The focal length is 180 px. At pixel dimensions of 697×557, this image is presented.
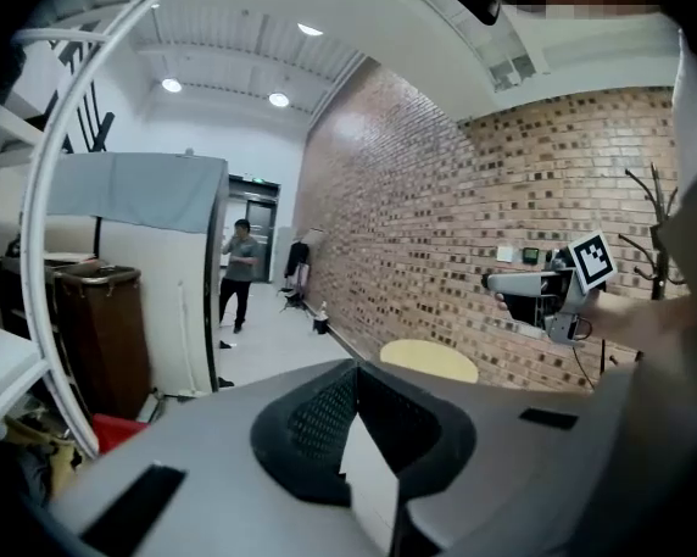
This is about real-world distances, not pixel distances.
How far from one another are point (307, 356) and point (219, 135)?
7016 millimetres

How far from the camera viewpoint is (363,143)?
2461 mm

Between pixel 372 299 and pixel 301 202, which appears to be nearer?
pixel 372 299

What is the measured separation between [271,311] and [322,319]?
143.1 centimetres

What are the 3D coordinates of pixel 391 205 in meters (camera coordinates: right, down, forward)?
(0.485, -0.822, 1.934)

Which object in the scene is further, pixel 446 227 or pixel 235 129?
pixel 235 129

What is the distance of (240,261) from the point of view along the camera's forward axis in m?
2.326

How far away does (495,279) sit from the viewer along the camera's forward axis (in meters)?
0.220

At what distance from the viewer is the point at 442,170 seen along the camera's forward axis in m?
1.353

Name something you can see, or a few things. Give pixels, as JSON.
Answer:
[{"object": "dark branched stand", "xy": [656, 221]}]

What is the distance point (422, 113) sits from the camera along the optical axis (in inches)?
57.86

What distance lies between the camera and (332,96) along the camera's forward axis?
3866 mm

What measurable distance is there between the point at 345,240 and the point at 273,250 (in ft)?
14.332

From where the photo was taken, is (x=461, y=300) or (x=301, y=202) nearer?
(x=461, y=300)

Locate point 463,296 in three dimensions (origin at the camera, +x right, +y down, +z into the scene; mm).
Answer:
(863, 149, 1243)

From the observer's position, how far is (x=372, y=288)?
87.49 inches

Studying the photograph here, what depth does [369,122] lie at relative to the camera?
2322mm

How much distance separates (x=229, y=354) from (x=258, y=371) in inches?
20.94
